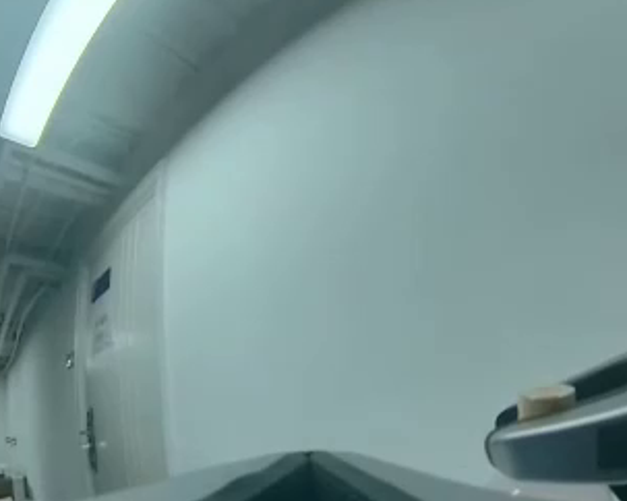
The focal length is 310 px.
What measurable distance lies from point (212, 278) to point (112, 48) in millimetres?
938

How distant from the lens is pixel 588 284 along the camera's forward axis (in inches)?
13.89

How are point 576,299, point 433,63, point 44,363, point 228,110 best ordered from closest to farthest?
point 576,299
point 433,63
point 228,110
point 44,363

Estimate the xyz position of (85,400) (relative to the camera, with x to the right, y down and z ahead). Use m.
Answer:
(-0.947, 0.593, 1.013)

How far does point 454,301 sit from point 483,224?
0.128 meters

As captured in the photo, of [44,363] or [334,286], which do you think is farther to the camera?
[44,363]

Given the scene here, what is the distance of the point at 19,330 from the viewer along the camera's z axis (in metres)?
1.797

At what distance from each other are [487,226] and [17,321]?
2.855 m

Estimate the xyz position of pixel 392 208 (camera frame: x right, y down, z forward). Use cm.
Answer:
(13.8, -7.6, 54.7)

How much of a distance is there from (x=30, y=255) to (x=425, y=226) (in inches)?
78.25

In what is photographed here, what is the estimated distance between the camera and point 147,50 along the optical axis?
97.6 centimetres

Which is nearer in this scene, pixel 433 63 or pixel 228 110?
pixel 433 63

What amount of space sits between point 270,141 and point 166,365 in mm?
652

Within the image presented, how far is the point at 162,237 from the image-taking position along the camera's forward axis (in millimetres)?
931

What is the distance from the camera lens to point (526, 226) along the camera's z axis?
42.1 centimetres

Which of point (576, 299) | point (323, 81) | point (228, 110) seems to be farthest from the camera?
point (228, 110)

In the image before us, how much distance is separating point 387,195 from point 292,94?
1.363 feet

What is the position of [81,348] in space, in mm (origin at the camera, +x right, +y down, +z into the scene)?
(-1015, 400, 1121)

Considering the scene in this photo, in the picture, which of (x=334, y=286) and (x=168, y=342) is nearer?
(x=334, y=286)

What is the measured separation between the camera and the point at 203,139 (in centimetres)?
94.8

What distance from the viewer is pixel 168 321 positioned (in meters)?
0.804

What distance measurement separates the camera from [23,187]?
43.55 inches

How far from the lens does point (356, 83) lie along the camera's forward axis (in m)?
0.675
